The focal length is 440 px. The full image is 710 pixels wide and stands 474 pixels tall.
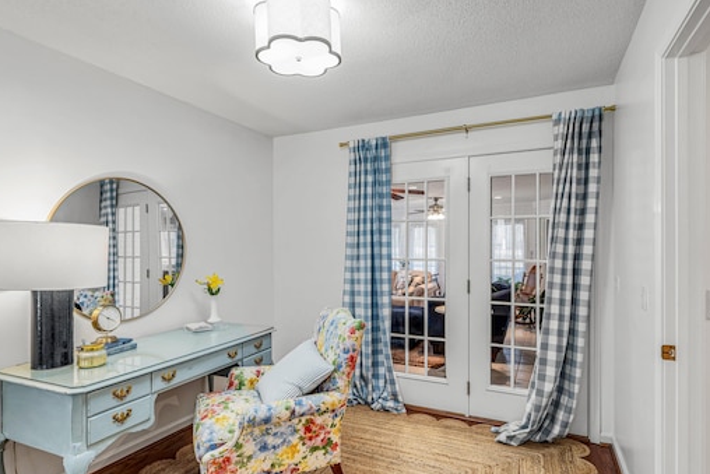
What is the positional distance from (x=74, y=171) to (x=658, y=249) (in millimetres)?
2925

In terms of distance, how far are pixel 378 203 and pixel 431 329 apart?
3.65 ft

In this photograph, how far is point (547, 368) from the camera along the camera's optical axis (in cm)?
292

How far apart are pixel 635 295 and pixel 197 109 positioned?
3100mm

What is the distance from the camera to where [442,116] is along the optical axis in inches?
139

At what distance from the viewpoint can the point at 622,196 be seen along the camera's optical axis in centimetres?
257

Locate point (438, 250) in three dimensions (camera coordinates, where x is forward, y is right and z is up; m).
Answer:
(3.51, 0.66, -0.11)

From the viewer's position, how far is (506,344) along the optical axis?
10.7 feet

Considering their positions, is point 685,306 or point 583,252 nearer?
point 685,306

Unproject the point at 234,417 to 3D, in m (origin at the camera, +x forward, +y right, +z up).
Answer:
(2.13, -0.59, -0.88)

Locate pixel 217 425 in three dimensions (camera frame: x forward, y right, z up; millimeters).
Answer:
(2050, -643, -884)

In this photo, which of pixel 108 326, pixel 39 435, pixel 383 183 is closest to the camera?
pixel 39 435

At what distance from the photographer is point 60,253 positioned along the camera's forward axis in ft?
6.50

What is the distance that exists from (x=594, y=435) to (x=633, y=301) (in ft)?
4.15

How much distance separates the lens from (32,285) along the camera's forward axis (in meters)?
1.92

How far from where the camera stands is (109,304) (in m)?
2.68

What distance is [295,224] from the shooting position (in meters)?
4.10

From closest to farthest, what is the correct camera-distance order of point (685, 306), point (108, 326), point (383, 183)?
point (685, 306), point (108, 326), point (383, 183)

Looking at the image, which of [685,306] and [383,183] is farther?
[383,183]

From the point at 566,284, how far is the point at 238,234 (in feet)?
8.39

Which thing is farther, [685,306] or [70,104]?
[70,104]

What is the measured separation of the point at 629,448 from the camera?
2.30m

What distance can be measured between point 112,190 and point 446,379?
2.73 metres
